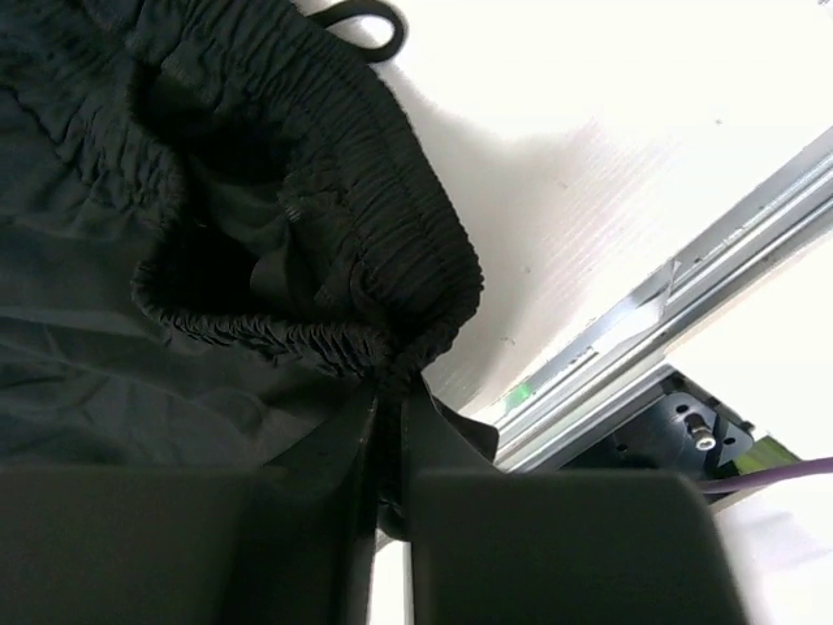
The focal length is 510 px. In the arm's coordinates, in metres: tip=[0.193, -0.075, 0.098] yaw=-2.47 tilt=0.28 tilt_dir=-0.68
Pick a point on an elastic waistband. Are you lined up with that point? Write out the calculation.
Elastic waistband: at (417, 233)
Where the gripper would land: (401, 336)
Gap right in the picture ≈ 0.003 m
Gap up in the picture ≈ 0.027 m
Picture right, in the arm's axes = (cos(yaw), sin(yaw)) = (cos(-2.47), sin(-2.47)) = (-0.783, -0.622)
Picture up, in the arm's axes = (-sin(yaw), cos(yaw)) = (0.622, -0.783)
Move = gap right × picture right + gap up × picture up = 0.003 × (-0.783, -0.622) + 0.027 × (0.622, -0.783) = (0.014, -0.023) m
Target = tip + move = (0.193, -0.075) + (0.014, -0.023) = (0.207, -0.098) m
Length of the move = √(0.014² + (-0.023)²) = 0.027 m
Lined up (within 0.02 m)? 0.027 ≥ 0.02, so no
